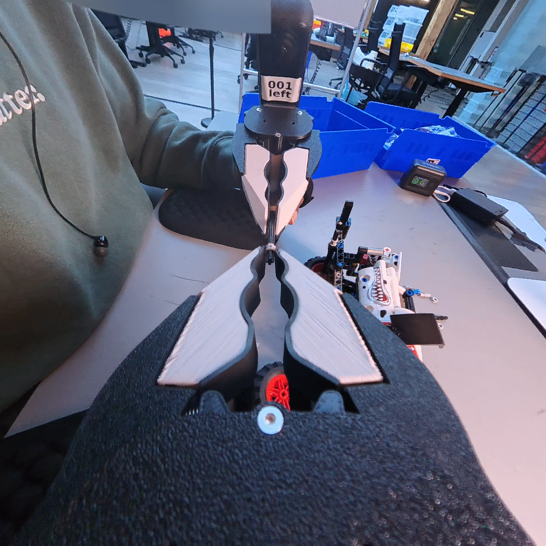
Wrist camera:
**What's the range from the camera to the sweatshirt at (74, 177)?
A. 22 centimeters
B. 6 centimeters
C. 3 centimeters
D. 11 centimeters**
A

**Is point (21, 2) in excess of 8 centimeters from the lens?
A. Yes
B. No**
A

**i need the depth for the grey bench at (443, 236)
A. 45 centimeters
B. 64 centimeters**
A

**What distance is point (18, 256) from the camera at?
A. 4 centimeters
B. 16 centimeters
C. 2 centimeters
D. 8 centimeters**
B

**How far does the camera sit from point (27, 270)?
A. 17 centimeters
B. 11 centimeters**
A

**I need to know which of point (179, 91) and point (192, 168) is farther from the camera.
A. point (192, 168)
B. point (179, 91)**
B

**Compute the depth of point (105, 42) in camera coordinates.
A. 41 centimeters
B. 28 centimeters**
B

**Point (347, 501) — depth?
A. 4 centimeters
B. 9 centimeters**
A

